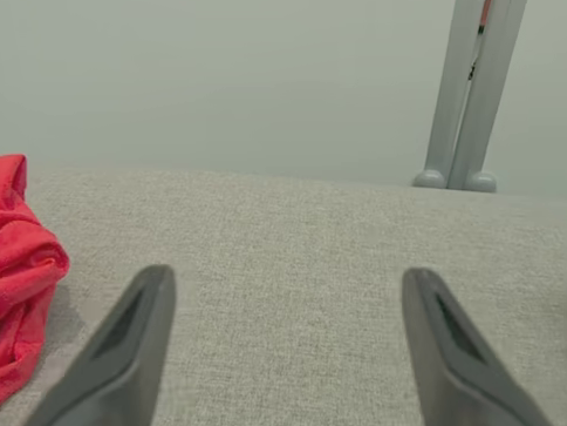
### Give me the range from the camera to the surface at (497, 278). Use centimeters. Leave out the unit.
30.8

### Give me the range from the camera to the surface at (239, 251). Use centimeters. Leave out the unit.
32.1

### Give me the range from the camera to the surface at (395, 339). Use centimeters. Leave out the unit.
26.1

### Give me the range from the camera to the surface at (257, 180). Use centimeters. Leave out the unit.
41.9

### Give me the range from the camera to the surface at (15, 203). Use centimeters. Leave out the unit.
25.5

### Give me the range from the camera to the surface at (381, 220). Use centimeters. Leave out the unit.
36.4

